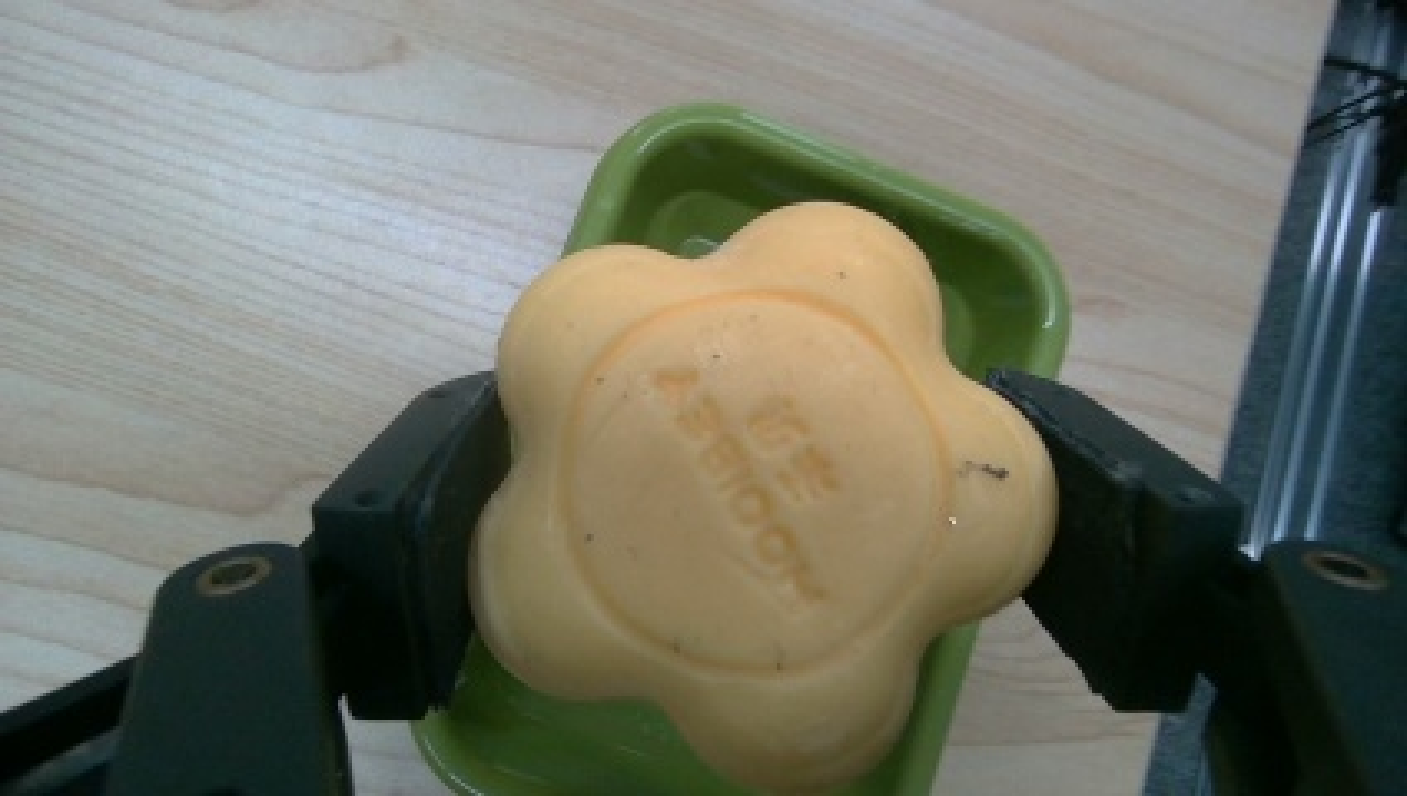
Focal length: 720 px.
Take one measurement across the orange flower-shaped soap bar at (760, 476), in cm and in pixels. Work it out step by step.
True size ~ 5.8 cm
Edge pixels: (503, 357), (1017, 596)
Apparent size = sqrt((1017 - 503)**2 + (596 - 357)**2) = 567 px
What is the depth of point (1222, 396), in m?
0.173
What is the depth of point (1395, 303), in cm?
93.9
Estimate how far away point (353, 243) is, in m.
0.156
